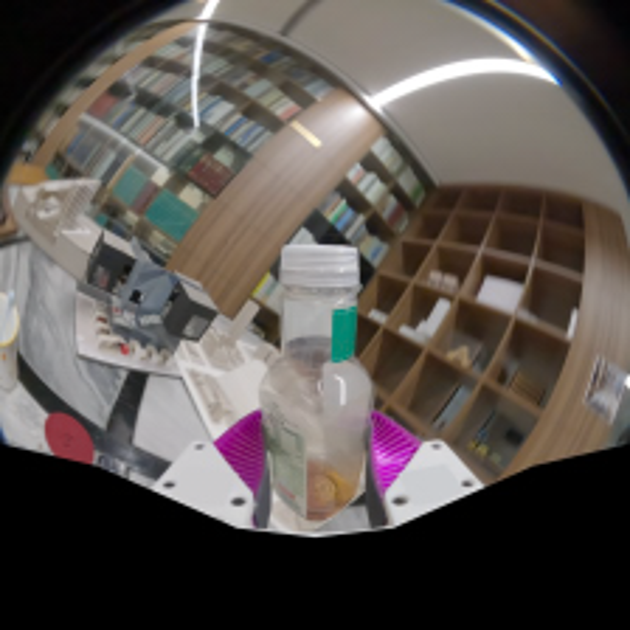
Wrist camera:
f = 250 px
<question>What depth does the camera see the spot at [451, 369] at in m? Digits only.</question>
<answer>1.61</answer>
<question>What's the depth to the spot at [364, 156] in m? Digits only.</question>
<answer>2.16</answer>
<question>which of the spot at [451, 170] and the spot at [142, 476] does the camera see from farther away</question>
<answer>spot at [451, 170]</answer>
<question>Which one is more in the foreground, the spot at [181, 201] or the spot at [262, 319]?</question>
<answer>spot at [181, 201]</answer>
